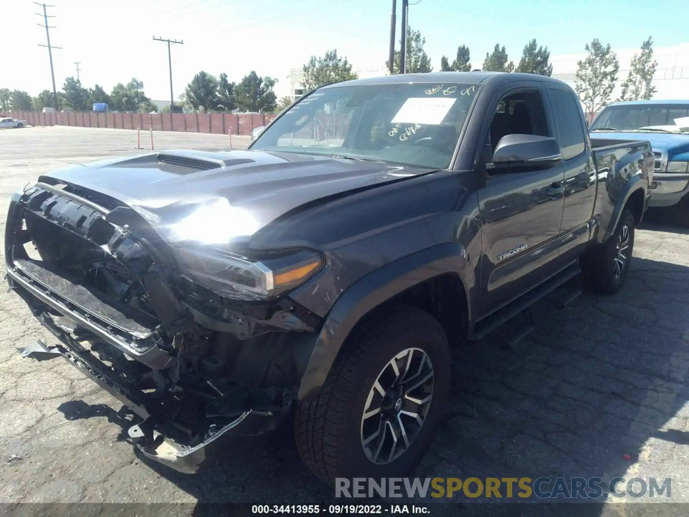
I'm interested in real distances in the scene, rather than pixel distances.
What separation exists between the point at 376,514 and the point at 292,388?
0.85m

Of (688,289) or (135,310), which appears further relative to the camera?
(688,289)

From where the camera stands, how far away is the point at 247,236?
1.87 metres

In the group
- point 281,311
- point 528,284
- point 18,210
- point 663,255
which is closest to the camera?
point 281,311

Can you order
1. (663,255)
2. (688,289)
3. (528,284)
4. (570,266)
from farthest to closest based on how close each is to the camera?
(663,255) → (688,289) → (570,266) → (528,284)

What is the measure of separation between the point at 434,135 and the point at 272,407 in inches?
71.3

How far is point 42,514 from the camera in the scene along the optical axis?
7.34 feet

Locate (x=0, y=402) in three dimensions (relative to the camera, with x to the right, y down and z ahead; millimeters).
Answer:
(-1991, 833, 3027)

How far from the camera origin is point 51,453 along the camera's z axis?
262 cm

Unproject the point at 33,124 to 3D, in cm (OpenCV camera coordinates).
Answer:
(-4172, -1805, 7019)

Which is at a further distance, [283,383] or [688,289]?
[688,289]

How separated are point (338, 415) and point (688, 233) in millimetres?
7549

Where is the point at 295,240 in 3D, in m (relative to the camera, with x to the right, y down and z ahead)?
(-0.18, -0.07, 1.89)

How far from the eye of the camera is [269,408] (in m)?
1.85

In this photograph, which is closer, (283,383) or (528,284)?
(283,383)

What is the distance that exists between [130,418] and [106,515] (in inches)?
18.7

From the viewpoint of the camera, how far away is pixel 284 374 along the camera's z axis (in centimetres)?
192

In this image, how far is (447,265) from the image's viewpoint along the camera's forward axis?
94.3 inches

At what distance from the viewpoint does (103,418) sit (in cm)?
294

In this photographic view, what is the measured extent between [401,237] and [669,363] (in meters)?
2.66

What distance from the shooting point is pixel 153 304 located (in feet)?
6.01

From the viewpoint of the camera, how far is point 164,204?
7.07 feet

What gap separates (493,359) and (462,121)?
1739 mm
